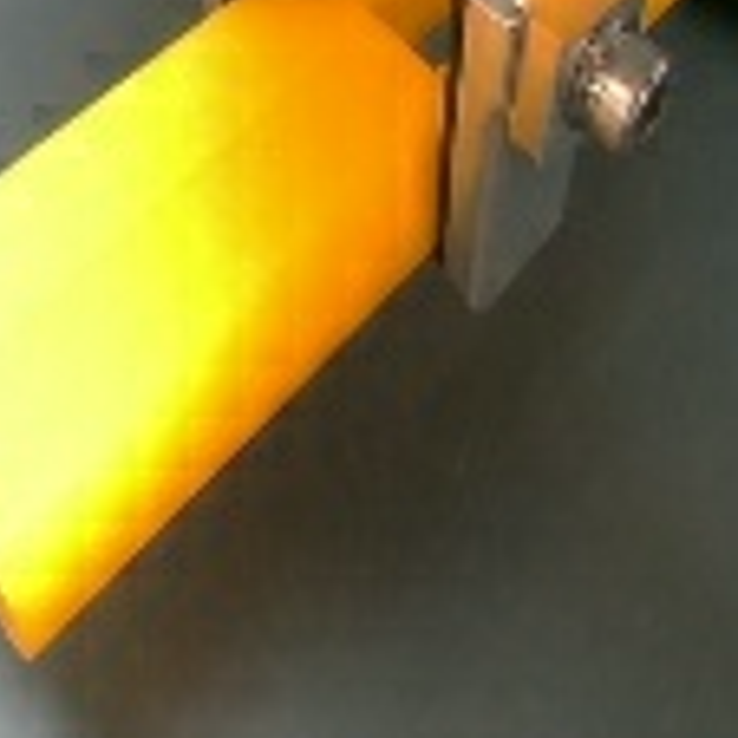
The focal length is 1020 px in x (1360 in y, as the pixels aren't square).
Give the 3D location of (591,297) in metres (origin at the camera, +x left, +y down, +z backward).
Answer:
(-0.039, -0.010, -0.181)

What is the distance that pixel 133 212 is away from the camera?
0.122m

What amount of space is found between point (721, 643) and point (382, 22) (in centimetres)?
8.5

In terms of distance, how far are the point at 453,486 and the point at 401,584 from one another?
0.051ft

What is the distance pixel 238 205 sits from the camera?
0.408 ft

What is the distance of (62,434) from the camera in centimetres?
10.8

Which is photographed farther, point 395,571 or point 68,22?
point 68,22

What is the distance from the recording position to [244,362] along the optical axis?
11.9 centimetres

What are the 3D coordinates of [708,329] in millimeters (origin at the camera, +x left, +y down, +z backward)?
(-59, -5, -179)

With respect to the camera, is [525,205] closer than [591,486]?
Yes

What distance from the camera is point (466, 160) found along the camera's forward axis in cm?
12.1

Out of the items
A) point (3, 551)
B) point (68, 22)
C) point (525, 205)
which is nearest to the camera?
point (3, 551)

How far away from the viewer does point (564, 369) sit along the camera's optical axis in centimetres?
17.4

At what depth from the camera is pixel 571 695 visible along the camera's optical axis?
0.493 feet

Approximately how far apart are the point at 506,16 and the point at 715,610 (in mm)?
84

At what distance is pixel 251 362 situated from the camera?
11.9cm

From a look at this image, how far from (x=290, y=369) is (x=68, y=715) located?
0.052 m

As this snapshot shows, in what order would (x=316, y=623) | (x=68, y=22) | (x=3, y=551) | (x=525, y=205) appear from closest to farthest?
(x=3, y=551)
(x=525, y=205)
(x=316, y=623)
(x=68, y=22)

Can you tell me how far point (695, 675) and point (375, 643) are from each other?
0.047 meters

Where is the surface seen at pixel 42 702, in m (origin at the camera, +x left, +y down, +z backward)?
(0.046, 0.035, -0.144)

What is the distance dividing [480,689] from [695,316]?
0.218 feet

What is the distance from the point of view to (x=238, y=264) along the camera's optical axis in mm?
120

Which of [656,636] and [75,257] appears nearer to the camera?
[75,257]
